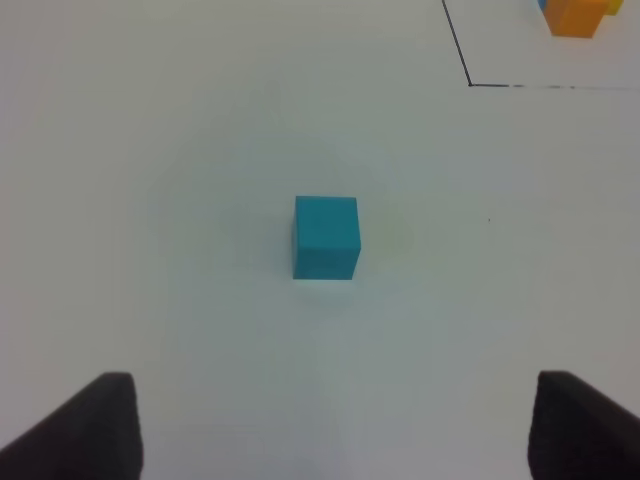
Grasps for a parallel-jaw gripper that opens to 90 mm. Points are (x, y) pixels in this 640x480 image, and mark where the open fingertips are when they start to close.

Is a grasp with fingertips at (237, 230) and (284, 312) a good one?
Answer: No

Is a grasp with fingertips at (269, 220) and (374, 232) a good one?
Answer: Yes

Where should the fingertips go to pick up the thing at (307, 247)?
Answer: [[275, 246], [368, 250]]

